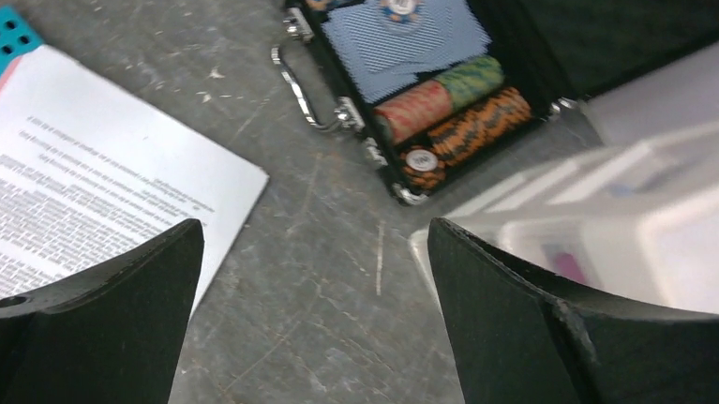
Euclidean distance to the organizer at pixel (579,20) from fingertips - 39.3 centimetres
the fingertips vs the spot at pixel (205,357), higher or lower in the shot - higher
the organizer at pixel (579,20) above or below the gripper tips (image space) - above
